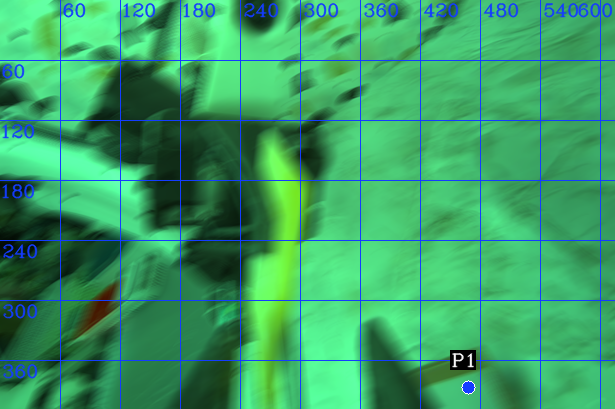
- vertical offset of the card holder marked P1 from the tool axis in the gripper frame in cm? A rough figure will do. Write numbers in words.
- Down: eighteen centimetres.
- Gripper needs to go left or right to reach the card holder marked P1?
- Right.
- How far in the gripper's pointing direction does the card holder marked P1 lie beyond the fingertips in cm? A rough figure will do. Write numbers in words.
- Eight centimetres.
